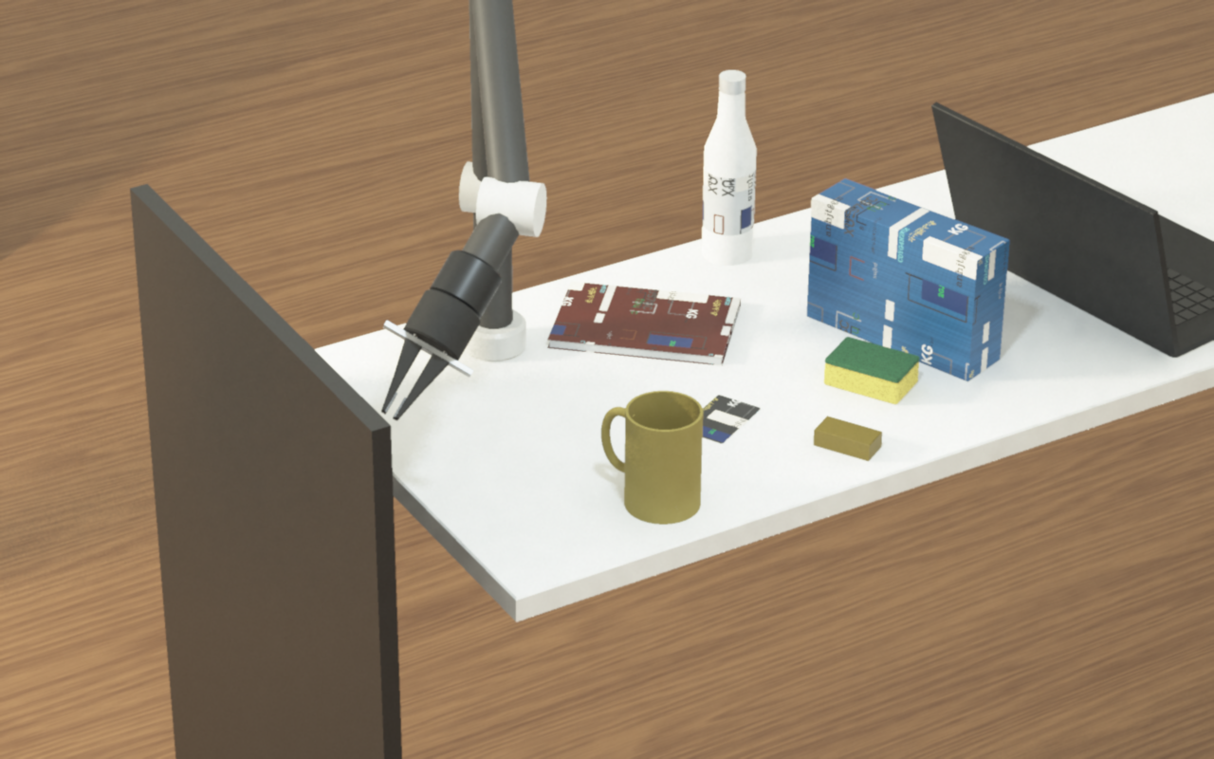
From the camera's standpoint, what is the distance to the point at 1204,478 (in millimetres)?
4509

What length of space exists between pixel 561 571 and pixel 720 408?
35.4 centimetres

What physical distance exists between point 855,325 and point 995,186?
9.13 inches

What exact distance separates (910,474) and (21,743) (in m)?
1.27

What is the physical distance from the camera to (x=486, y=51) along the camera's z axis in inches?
127.99

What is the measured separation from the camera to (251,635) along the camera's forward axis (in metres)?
3.38

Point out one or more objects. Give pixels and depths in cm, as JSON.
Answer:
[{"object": "book", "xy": [645, 323], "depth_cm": 357.9}, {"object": "sponge", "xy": [871, 370], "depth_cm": 345.0}]

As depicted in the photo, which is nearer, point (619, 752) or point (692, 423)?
point (692, 423)

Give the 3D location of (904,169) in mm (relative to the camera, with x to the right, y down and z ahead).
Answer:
(498, -352, 5318)

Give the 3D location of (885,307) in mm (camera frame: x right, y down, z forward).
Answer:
(309, -80, 3531)

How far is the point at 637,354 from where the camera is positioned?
3536 mm

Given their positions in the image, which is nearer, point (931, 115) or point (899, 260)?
point (899, 260)

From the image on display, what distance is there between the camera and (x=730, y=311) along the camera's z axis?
11.817ft

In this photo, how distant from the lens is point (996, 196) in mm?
3629

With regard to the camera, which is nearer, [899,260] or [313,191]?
[899,260]

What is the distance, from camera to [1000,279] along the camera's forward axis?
3.47m

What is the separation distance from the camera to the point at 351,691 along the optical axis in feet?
10.36

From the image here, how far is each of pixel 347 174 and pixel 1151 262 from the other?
6.931ft
